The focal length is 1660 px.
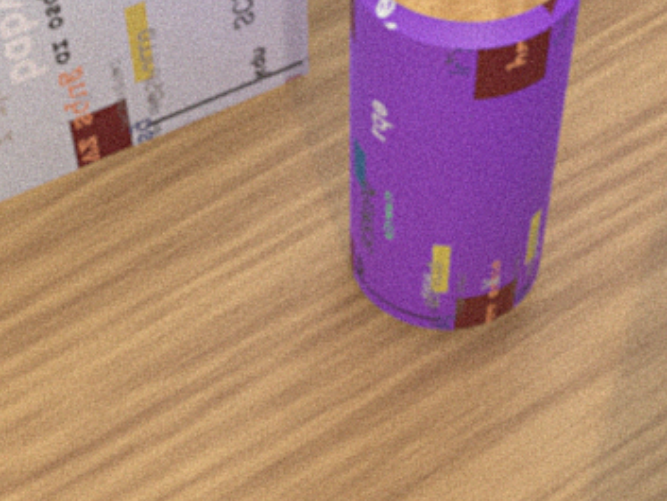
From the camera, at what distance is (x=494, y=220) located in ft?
1.60

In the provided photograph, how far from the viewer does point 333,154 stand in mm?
582

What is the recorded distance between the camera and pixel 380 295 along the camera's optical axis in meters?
0.53

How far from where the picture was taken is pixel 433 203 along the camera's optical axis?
1.576ft

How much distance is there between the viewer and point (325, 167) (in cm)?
57.9

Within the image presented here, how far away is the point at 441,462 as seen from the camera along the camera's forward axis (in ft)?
1.66

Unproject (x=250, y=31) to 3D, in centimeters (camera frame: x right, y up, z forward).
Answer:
(-2.8, 7.4, 57.4)

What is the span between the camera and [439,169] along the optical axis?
468 mm

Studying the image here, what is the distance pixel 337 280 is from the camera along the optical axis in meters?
0.55

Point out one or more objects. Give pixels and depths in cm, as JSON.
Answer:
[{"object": "jar", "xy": [458, 76], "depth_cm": 43.9}]
